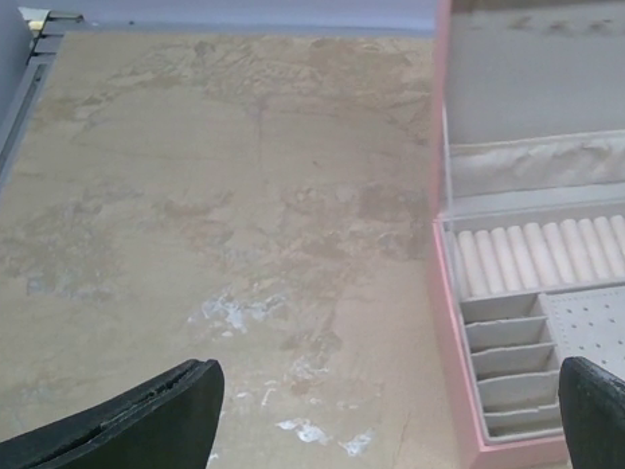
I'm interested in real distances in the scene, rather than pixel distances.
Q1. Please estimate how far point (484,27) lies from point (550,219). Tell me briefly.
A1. The distance of point (484,27) from point (550,219) is about 6.9 inches.

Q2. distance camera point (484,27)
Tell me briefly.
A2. Point (484,27) has a depth from the camera of 13.0 inches.

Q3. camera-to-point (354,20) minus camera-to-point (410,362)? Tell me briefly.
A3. The range offset of point (354,20) beyond point (410,362) is 9.6 inches.

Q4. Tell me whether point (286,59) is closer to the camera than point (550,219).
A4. No.

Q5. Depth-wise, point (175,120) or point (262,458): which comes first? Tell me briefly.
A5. Depth-wise, of point (175,120) and point (262,458), the nearer is point (262,458).

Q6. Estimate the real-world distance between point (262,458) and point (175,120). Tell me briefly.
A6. Point (262,458) and point (175,120) sit about 13.8 inches from each other.

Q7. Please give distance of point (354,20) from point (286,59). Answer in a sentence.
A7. A string stretched from point (354,20) to point (286,59) would measure 4.0 inches.

